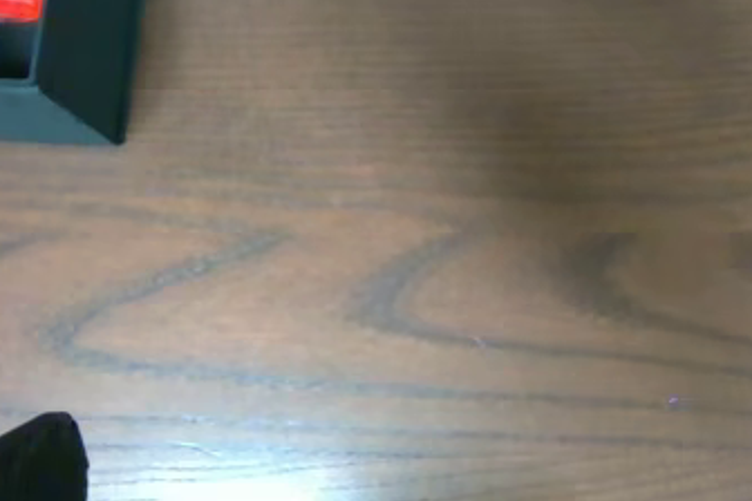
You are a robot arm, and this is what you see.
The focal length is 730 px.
How should I move — left/right, up/down — so the gripper aims at the box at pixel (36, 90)? Answer in a sentence.
Answer:
Adjust 0.140 metres to the left and 0.001 metres up.
Along the gripper's axis, how far is the box ahead of the jaws? Tell me briefly.
Answer:
Approx. 0.178 metres.
